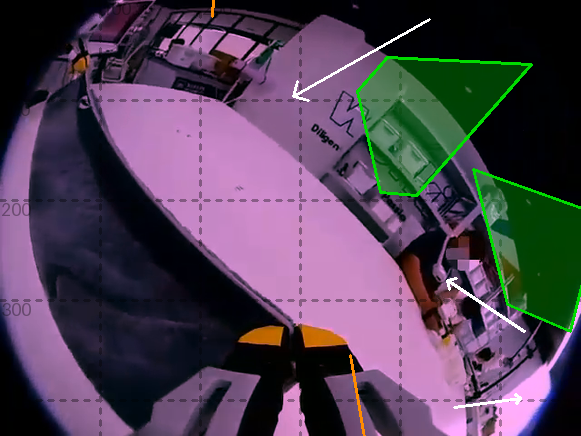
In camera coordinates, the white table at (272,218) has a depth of 376 mm.
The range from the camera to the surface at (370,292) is 450 mm.
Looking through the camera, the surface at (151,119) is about 307 mm away.
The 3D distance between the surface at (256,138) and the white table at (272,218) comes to 503 mm.
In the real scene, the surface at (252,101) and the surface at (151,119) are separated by 2487 mm, point to point.
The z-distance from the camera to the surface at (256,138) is 709 mm.
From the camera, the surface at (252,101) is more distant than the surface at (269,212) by 1816 mm.
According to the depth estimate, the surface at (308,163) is 2465 mm from the camera.
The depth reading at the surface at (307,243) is 397 mm.
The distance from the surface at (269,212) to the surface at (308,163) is 2284 mm.
